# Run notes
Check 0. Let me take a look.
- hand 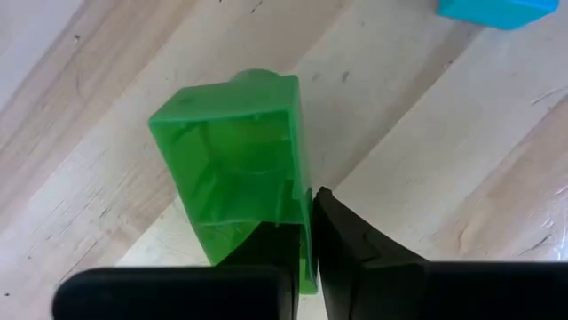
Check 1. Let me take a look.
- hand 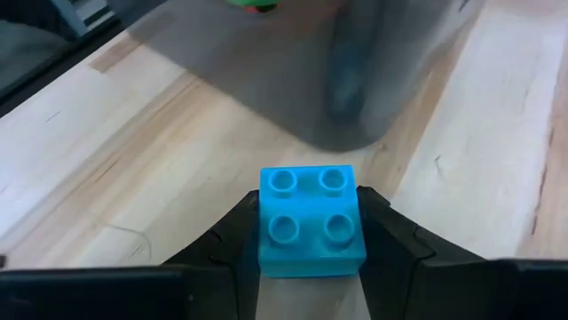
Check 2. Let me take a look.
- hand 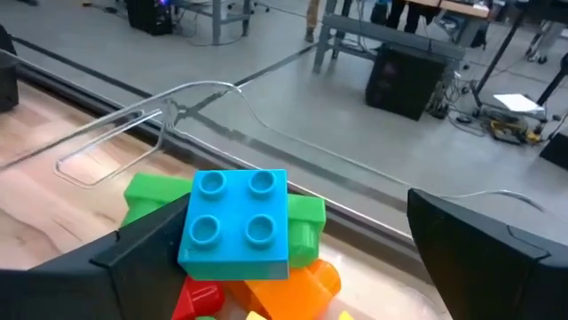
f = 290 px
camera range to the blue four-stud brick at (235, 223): 8.8 cm
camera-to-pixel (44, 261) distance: 20.4 cm
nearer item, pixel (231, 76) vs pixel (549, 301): pixel (549, 301)
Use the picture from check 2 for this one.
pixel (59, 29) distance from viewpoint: 277.8 cm
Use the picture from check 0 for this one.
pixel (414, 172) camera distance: 11.4 cm
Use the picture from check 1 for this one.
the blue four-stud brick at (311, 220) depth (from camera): 8.8 cm
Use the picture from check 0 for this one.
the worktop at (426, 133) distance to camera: 11.3 cm
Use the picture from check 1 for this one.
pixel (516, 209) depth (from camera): 9.1 cm
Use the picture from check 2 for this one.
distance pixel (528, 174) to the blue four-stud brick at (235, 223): 261.0 cm
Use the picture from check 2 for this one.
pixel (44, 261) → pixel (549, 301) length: 27.1 cm
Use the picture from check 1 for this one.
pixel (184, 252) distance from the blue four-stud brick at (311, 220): 4.0 cm
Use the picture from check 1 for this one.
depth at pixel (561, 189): 9.0 cm
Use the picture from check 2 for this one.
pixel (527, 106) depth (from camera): 264.1 cm
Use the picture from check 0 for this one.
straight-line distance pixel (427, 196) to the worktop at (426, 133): 2.5 cm
